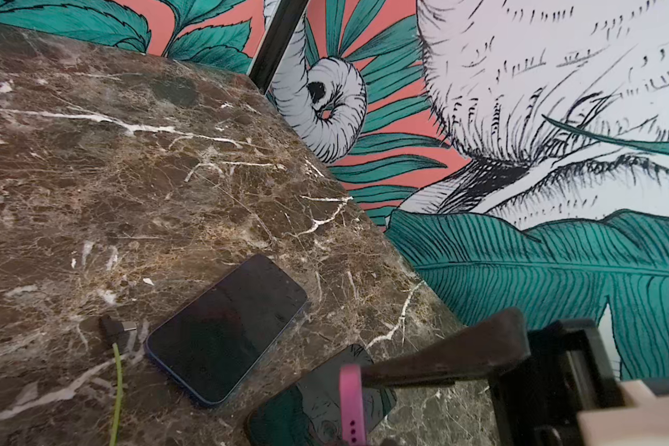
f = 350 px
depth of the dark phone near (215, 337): 28.4 centimetres.
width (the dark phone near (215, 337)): 7.0 centimetres.
